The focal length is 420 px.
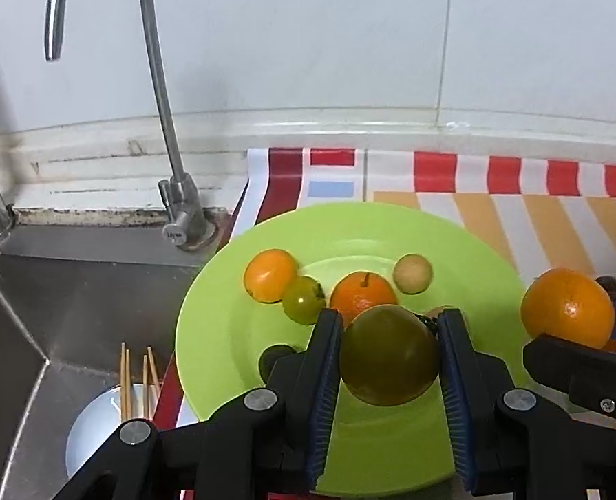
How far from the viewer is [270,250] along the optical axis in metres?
0.277

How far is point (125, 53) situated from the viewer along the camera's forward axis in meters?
0.357

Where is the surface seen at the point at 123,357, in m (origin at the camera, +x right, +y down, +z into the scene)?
(-0.136, 0.078, 0.282)

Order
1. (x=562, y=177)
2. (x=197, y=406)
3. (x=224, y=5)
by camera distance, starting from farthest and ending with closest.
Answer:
(x=562, y=177), (x=224, y=5), (x=197, y=406)

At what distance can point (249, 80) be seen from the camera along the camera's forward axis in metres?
0.367

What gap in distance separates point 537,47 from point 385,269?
0.806 feet

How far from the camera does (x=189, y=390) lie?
0.720 feet

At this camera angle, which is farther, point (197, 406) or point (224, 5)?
point (224, 5)

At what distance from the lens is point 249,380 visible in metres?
0.233

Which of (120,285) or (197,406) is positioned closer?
(197,406)

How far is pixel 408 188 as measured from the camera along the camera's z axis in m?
0.376

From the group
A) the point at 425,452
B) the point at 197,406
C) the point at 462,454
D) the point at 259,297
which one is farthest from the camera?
the point at 259,297

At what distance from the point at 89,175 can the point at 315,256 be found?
0.980 ft

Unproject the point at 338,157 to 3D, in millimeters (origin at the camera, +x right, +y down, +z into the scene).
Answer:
(28, -85, 385)

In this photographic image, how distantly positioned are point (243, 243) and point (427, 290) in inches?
5.28

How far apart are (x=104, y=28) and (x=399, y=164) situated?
0.323 meters

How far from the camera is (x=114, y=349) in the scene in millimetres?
289

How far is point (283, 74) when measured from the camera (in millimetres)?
360

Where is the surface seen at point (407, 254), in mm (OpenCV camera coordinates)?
(65, 4, 275)

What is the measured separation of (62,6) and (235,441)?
18.5 centimetres

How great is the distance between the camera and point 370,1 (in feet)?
1.003

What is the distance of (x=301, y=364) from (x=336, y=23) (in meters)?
0.314

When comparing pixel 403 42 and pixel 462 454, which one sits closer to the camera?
pixel 462 454
